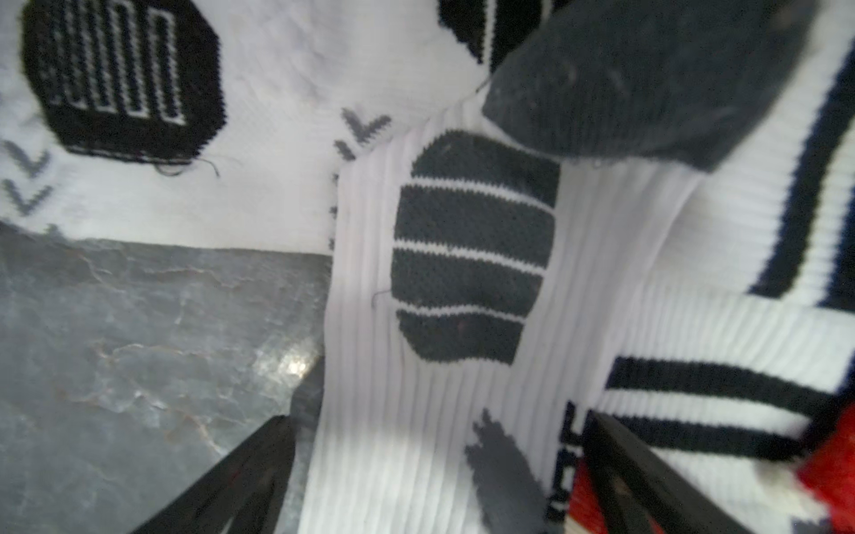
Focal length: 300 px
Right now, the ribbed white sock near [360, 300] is 5 cm from the gripper tips.
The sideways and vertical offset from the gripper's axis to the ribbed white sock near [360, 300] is 2 cm to the left and 4 cm up.
